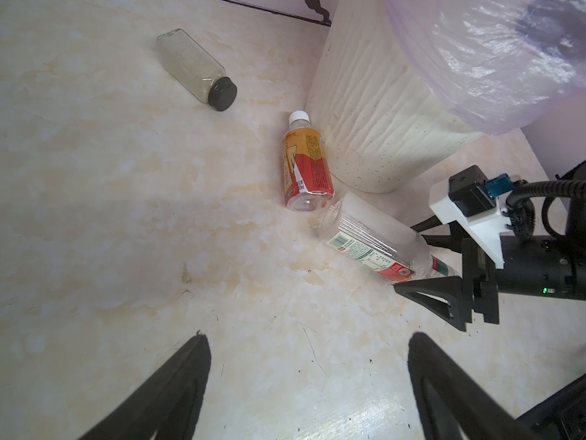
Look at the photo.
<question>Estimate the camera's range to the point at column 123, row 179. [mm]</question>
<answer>287 mm</answer>
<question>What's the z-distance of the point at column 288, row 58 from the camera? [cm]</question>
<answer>43.5 cm</answer>
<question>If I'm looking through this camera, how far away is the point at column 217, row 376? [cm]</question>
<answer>24.9 cm</answer>
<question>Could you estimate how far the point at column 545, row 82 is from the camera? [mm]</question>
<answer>167 mm</answer>
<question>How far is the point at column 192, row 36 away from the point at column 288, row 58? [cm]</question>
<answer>15.9 cm</answer>
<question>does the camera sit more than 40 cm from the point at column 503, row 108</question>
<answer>no</answer>
